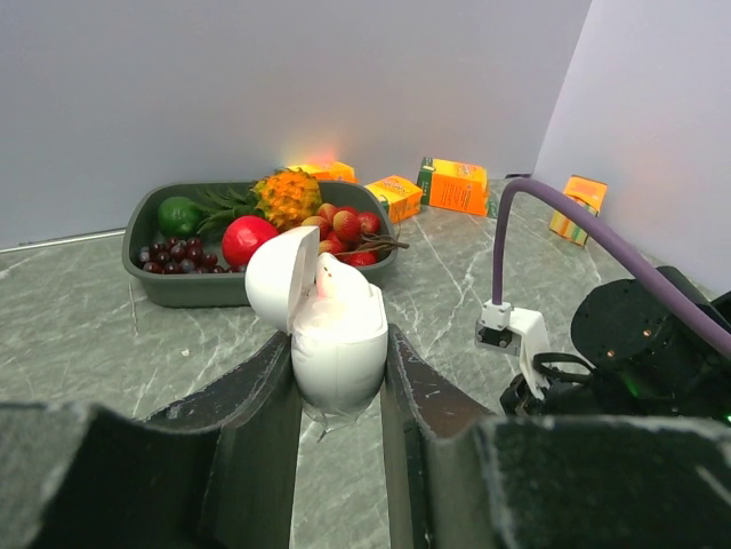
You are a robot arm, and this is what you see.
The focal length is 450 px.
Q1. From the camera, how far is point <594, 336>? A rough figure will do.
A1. It's 0.26 meters away.

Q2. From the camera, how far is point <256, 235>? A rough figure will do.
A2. It's 0.58 meters away.

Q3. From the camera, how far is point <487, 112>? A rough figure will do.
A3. It's 0.90 meters away.

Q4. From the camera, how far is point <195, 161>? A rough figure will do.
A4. It's 0.71 meters away.

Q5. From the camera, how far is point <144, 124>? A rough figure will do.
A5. It's 0.65 meters away.

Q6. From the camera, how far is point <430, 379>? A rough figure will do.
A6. It's 0.09 meters away.

